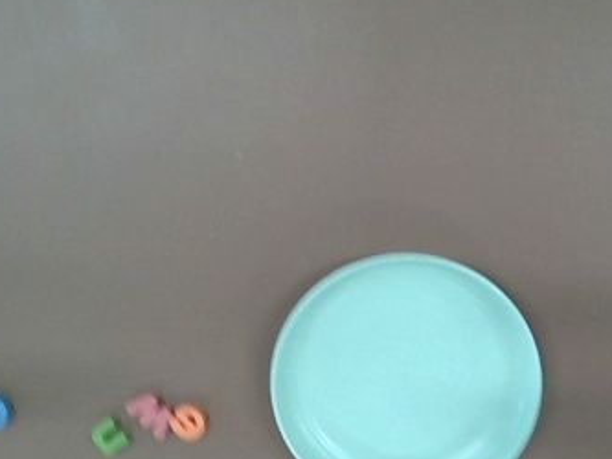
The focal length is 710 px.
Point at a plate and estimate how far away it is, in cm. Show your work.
Position in the image: (405, 362)
Edge pixels: (271, 382), (541, 382)
Size in the image = 541 - 271 = 270 px
Physical size ≈ 19.8 cm
Depth = focal length · physical size / size in the image = 710 · 19.8 / 270 = 52.1 cm
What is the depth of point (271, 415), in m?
0.554
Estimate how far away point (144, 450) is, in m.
0.562
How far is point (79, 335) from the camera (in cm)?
54.1
